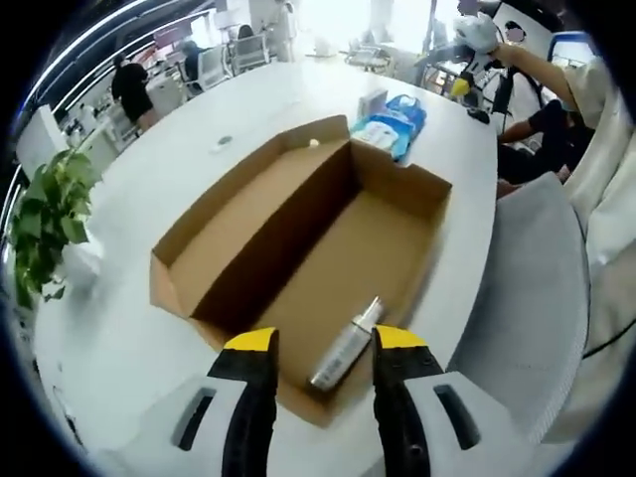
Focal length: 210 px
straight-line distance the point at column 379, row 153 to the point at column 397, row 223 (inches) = 4
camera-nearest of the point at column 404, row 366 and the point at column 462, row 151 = point at column 404, row 366
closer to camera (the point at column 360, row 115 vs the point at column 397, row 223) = point at column 397, row 223
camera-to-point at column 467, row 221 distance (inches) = 12
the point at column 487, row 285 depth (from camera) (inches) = 11
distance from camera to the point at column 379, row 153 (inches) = 10
